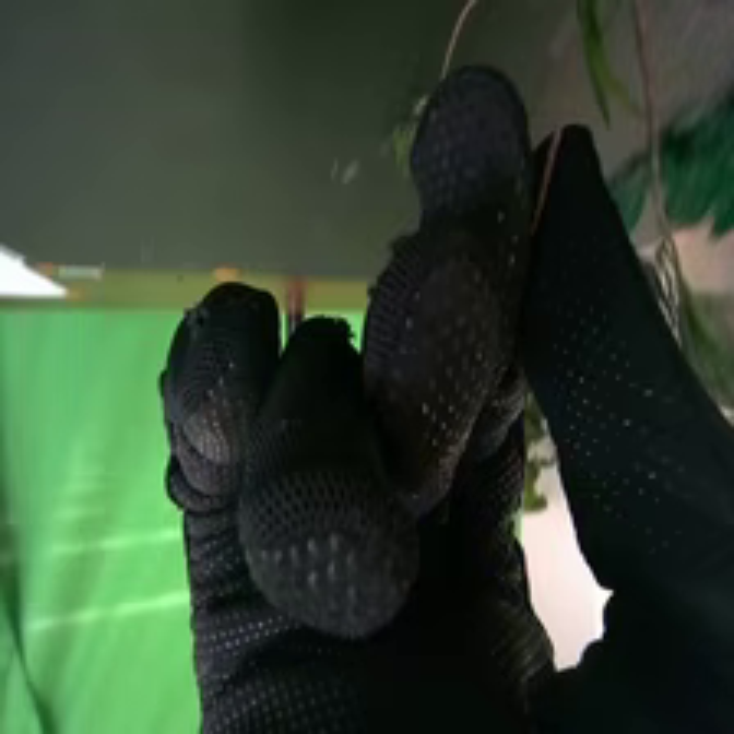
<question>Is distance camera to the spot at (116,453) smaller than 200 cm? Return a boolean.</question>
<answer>true</answer>
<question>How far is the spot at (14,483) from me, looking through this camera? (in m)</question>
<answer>1.03 m</answer>
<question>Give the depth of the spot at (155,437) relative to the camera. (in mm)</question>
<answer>1090 mm</answer>
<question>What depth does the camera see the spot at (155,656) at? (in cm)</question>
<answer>107 cm</answer>
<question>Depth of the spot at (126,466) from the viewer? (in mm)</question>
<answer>1073 mm</answer>
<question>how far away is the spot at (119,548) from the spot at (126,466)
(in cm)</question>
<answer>13 cm</answer>
